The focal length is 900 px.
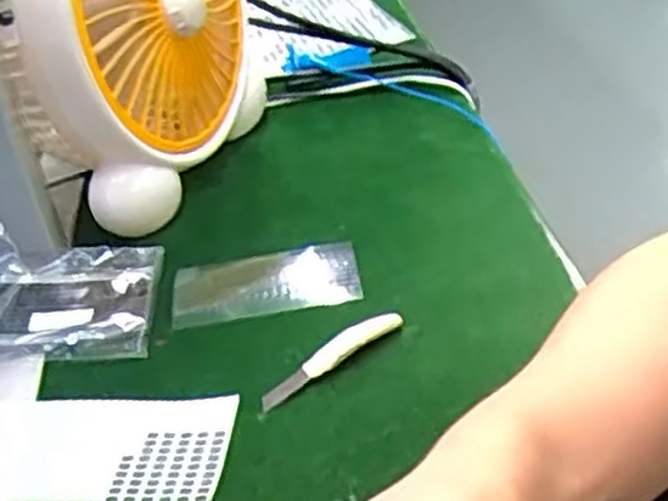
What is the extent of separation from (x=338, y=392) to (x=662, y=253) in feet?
0.539

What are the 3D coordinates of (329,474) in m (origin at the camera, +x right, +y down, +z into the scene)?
(-0.002, 0.099, 0.395)

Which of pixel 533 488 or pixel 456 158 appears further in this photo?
pixel 456 158

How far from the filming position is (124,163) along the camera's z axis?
21.77 inches

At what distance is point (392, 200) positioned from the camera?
585 millimetres

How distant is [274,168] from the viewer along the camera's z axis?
0.642 metres

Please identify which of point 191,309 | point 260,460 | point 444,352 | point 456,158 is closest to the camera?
point 260,460

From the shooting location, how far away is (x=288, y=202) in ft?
1.968

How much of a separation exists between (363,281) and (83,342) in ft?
0.524

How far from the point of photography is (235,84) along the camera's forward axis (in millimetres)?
658

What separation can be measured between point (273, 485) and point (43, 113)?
10.64 inches

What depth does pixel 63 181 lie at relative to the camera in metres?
0.644

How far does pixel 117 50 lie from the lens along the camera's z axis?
0.529 m

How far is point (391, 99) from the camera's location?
0.702 metres

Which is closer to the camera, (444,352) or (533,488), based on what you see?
(533,488)

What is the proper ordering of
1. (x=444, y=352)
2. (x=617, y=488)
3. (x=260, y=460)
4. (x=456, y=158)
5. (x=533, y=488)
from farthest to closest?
(x=456, y=158) > (x=444, y=352) > (x=260, y=460) > (x=617, y=488) > (x=533, y=488)

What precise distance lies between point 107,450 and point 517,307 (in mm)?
229

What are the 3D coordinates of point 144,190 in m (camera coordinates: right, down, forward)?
(-0.122, -0.039, 0.571)

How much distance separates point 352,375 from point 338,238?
12.6 centimetres

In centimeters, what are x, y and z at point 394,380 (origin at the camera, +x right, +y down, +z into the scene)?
(3.0, 6.4, 44.4)

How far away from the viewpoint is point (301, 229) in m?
0.568

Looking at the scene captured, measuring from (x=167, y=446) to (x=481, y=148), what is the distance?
317mm

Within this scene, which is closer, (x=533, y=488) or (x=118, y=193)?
(x=533, y=488)
